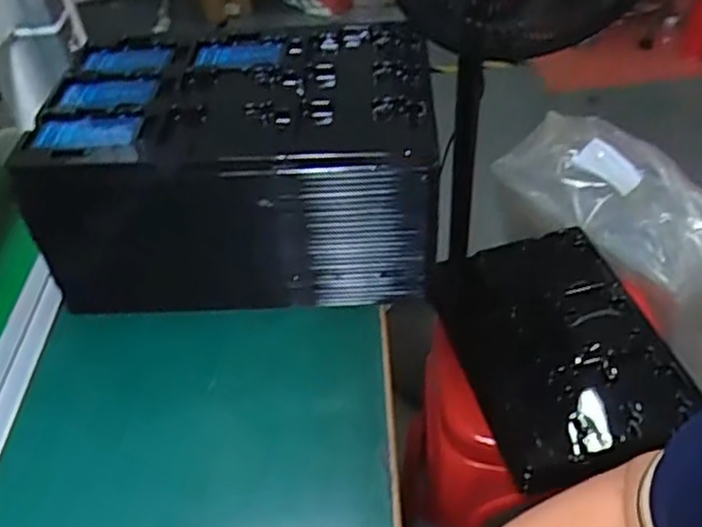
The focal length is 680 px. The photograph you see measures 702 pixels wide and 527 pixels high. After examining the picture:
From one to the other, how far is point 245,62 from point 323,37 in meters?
0.081

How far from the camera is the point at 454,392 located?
82.5cm

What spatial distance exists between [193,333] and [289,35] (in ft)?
0.953

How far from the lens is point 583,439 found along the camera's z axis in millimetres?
725

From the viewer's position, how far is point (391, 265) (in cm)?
58.3

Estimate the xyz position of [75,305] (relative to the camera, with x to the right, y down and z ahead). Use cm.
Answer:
(-25.9, 3.9, 64.7)

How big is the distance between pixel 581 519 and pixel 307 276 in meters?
0.297

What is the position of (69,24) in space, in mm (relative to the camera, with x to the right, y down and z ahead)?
(-287, -244, 701)

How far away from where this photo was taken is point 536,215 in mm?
1013

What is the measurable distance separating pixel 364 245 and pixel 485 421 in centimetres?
33.1

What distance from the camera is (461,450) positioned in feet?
2.705

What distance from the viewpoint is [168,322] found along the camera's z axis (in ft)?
2.018

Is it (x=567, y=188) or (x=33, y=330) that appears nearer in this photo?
(x=33, y=330)

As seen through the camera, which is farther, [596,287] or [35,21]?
[596,287]

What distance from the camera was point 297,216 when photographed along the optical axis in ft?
1.785

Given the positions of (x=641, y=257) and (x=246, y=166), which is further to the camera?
(x=641, y=257)

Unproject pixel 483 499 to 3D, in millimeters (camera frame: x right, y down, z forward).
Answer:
(161, 286, 821)

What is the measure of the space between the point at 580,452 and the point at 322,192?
0.416 m

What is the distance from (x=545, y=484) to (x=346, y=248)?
13.85 inches

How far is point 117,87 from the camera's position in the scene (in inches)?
24.10

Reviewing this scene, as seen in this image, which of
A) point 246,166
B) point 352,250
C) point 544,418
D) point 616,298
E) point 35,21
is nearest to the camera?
point 246,166

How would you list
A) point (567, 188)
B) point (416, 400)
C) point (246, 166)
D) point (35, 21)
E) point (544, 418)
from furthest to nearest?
point (416, 400) > point (567, 188) > point (544, 418) > point (35, 21) > point (246, 166)

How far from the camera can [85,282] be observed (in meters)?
0.634
